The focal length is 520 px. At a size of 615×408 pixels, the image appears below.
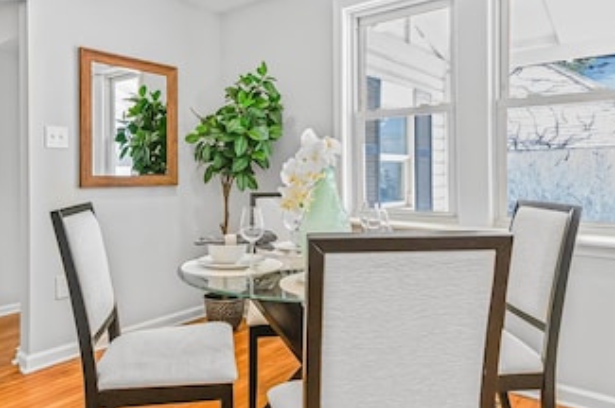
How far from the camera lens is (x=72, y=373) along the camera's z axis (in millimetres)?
2974

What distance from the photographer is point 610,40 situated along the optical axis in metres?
2.47

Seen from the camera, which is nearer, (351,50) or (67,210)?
(67,210)

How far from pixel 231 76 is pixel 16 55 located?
1701mm

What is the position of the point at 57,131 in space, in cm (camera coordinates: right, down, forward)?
(-153, -45, 310)

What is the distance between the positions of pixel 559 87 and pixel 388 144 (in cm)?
105

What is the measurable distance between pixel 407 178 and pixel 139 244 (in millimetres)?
1889

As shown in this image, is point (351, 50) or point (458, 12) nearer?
point (458, 12)

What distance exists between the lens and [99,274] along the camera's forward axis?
1.91 meters

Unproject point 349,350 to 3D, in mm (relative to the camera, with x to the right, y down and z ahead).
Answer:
(86, 305, 1105)

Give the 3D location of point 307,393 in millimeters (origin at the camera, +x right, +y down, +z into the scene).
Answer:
(-2, 393, 1098)

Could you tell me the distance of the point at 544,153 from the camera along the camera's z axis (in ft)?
8.81

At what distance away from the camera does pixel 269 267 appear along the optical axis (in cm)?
191

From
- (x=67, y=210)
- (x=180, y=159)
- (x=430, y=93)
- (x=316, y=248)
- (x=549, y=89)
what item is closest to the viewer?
(x=316, y=248)

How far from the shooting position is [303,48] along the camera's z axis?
140 inches

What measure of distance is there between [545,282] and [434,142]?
4.40 feet

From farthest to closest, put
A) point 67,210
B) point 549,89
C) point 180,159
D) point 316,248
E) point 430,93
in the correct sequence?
point 180,159
point 430,93
point 549,89
point 67,210
point 316,248

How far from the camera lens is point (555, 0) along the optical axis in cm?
263

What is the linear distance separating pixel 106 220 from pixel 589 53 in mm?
2972

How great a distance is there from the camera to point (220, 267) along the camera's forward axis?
6.41ft

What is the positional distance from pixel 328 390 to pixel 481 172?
1.99 metres

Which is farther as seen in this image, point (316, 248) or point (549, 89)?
point (549, 89)

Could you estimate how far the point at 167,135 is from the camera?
3.74 metres
